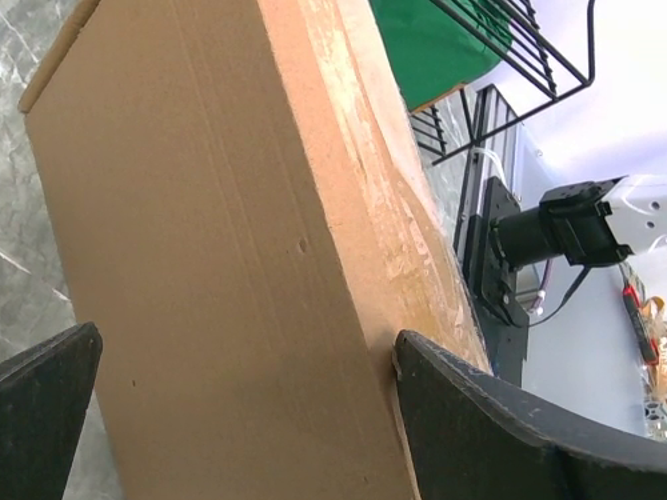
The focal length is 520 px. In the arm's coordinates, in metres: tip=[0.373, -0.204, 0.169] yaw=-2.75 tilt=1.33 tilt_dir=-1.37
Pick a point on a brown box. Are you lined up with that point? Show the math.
Brown box: at (252, 242)
Where the gripper would land if it went straight down: (64, 403)
Offset right in the image ≈ 0.007 m
Offset up in the image ≈ 0.035 m
Image right, in the arm's axes = (cos(yaw), sin(yaw)) = (cos(-2.75), sin(-2.75)) = (-0.924, -0.382)
Image up, in the arm's axes = (-sin(yaw), cos(yaw)) = (0.382, -0.924)
Move = offset right × image right + offset up × image up = 0.007 × (-0.924, -0.382) + 0.035 × (0.382, -0.924) = (0.007, -0.035) m
Target = tip + move = (0.373, -0.204) + (0.007, -0.035) = (0.380, -0.239) m
Length of the move = √(0.007² + (-0.035)²) = 0.036 m
Lined up (within 0.02 m)? 0.036 ≥ 0.02, so no
